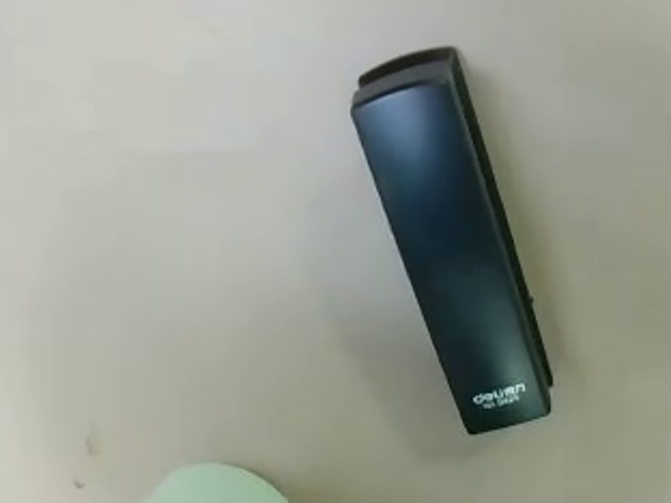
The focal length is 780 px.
Relative to the camera, point (87, 458) sits at a depth of 310 mm.
Along the camera's viewing axis, point (368, 192) is 256 mm out.
The range from the camera to point (558, 450) is 260 mm.
